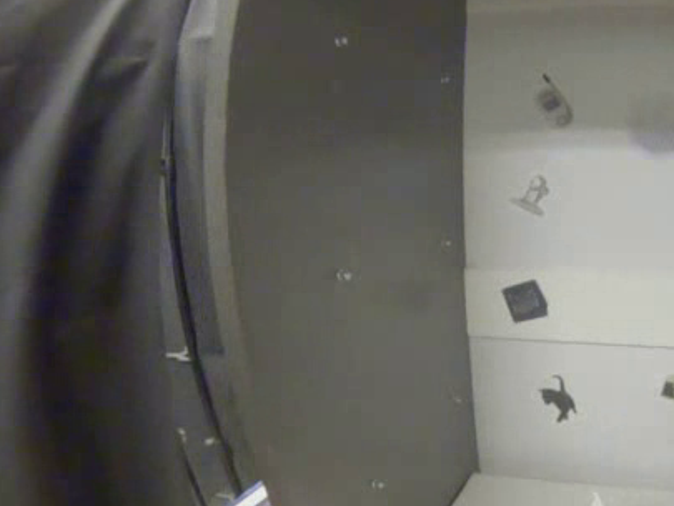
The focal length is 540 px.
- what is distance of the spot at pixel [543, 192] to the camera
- 47 cm
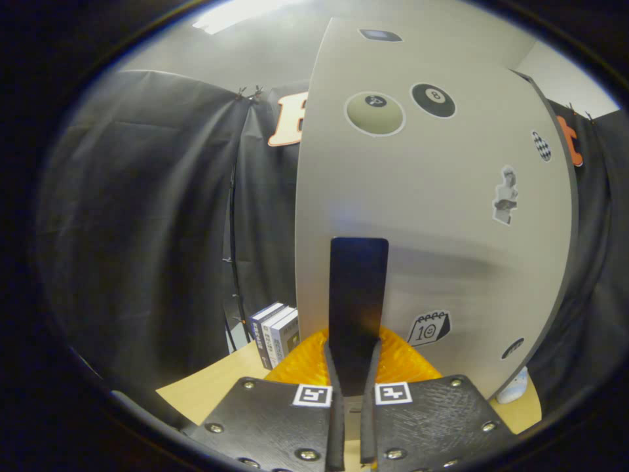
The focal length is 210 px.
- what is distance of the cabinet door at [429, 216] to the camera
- 14 cm
